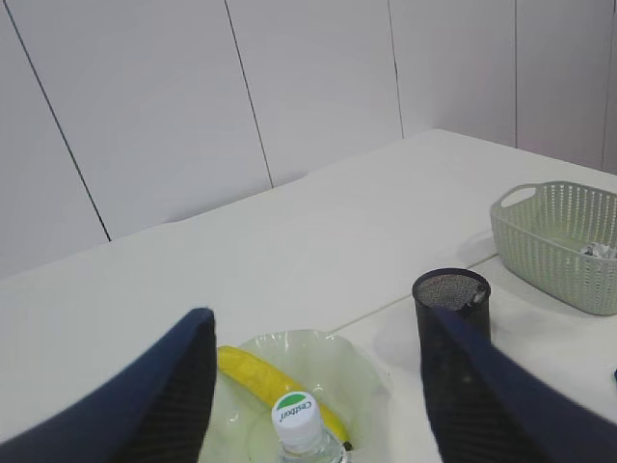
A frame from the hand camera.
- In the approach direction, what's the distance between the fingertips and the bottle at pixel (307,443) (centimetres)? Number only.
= 14
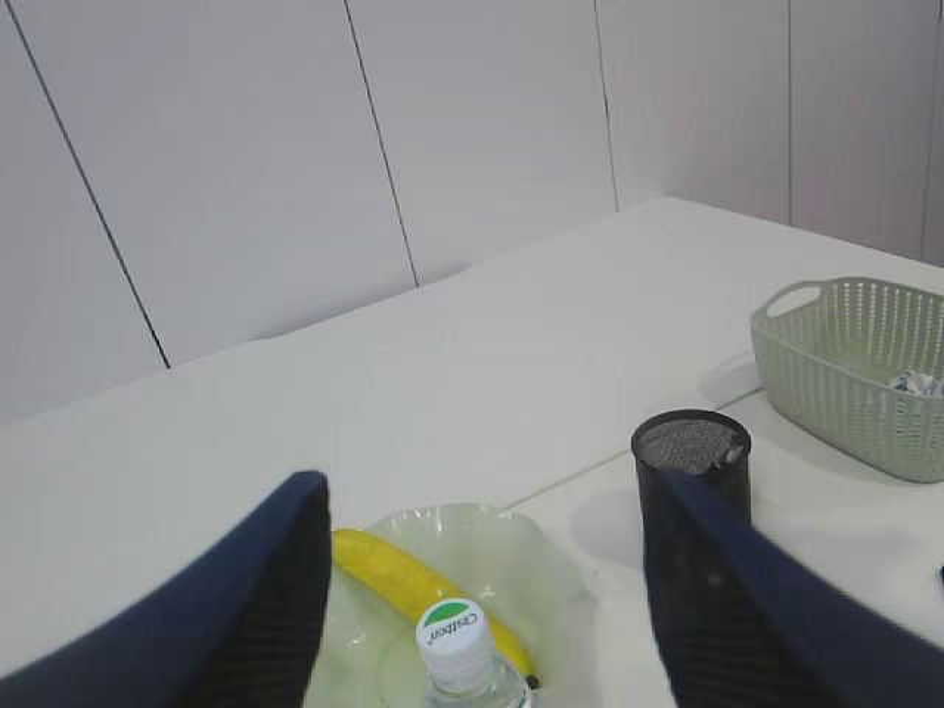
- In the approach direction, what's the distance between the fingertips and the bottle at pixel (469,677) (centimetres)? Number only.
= 14
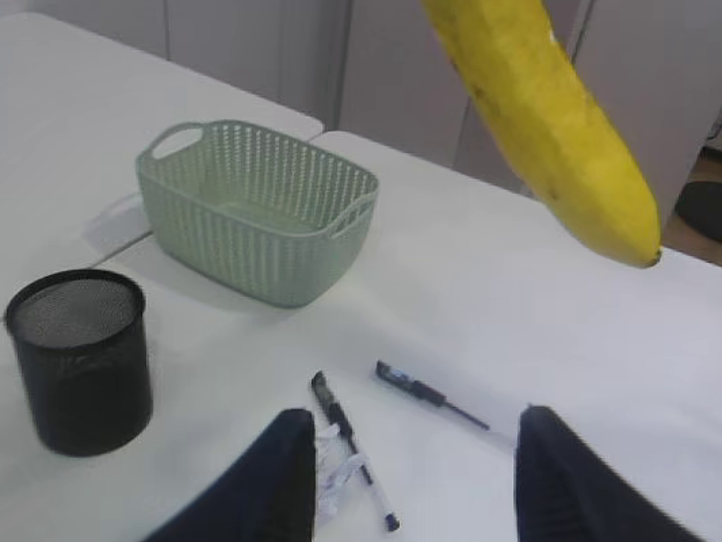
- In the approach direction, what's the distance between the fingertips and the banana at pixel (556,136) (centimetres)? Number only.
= 27
